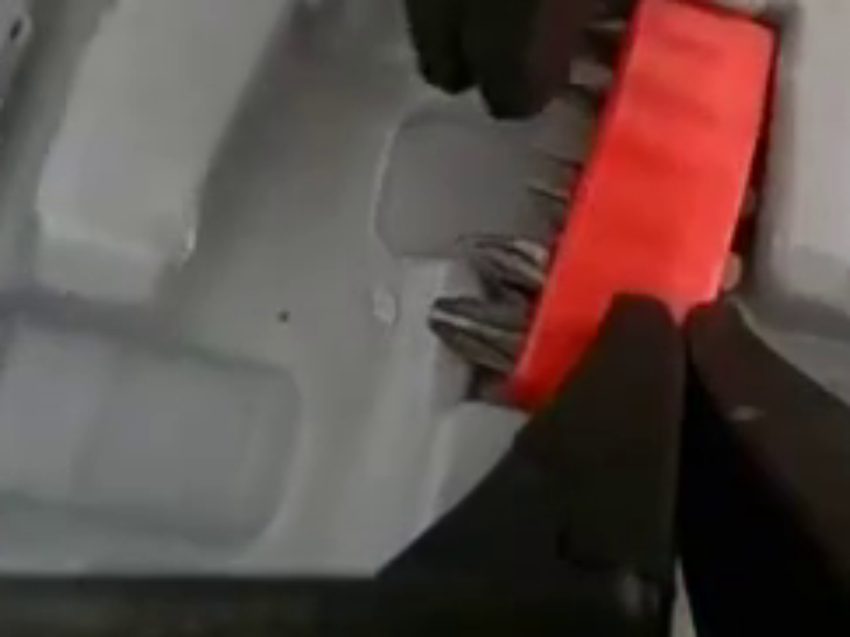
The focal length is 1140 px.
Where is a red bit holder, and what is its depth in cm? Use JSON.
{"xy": [645, 243], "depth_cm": 10.4}
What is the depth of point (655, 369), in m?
0.087
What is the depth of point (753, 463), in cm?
7.3
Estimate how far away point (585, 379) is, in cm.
8.5
